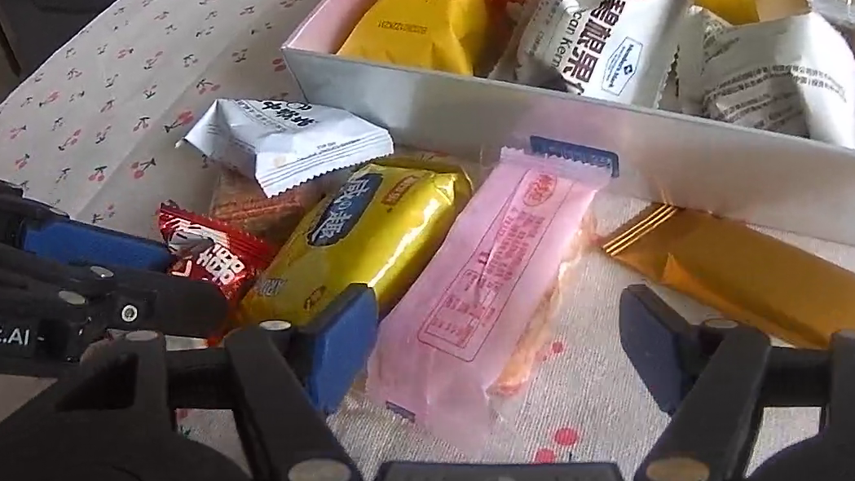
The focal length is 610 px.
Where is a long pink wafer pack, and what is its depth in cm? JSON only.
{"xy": [450, 340], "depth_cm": 15.0}
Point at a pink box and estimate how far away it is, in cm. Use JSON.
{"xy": [748, 174], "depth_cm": 18.1}
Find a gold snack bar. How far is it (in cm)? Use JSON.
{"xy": [767, 284], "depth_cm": 16.3}
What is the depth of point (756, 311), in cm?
15.9
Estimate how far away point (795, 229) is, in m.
0.189
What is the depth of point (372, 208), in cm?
18.7
